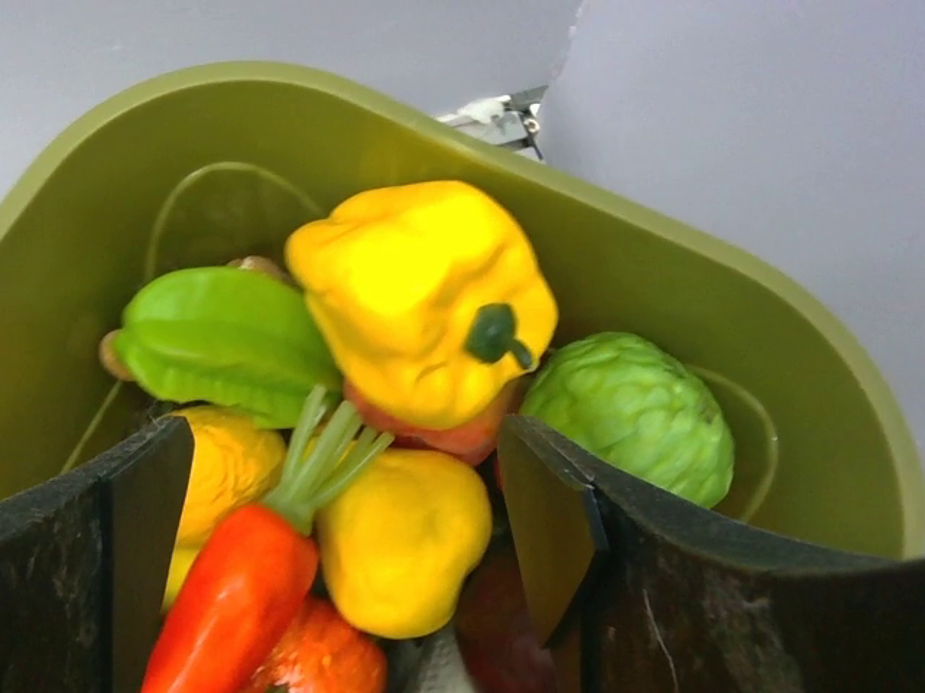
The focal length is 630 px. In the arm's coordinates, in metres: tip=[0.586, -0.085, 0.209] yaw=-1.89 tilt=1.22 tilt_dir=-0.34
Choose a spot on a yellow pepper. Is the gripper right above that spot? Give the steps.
Yellow pepper: at (414, 267)
Spot straight below the gripper: (344, 484)
Offset right in the image ≈ 0.019 m
Offset up in the image ≈ 0.051 m
Image right, in the arm's axes = (cos(yaw), sin(yaw)) = (cos(-1.89), sin(-1.89)) = (-0.314, -0.949)
Image up, in the arm's axes = (-sin(yaw), cos(yaw)) = (0.949, -0.314)
Move = offset right * image right + offset up * image up = 0.019 * (-0.314, -0.949) + 0.051 * (0.949, -0.314) = (0.042, -0.034) m
Target = tip + move = (0.586, -0.085) + (0.042, -0.034) = (0.628, -0.119) m
Length of the move = sqrt(0.042^2 + (-0.034)^2) = 0.054 m
Lined up (within 0.02 m)? 0.054 >= 0.02, so no
